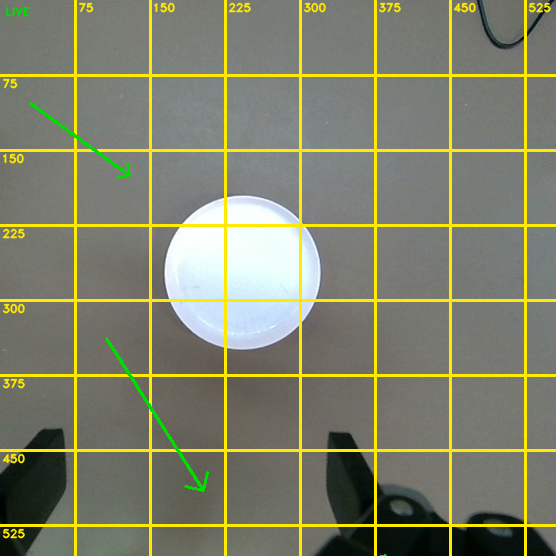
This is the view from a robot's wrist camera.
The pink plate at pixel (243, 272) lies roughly 38.8 centimeters from the fingertips.
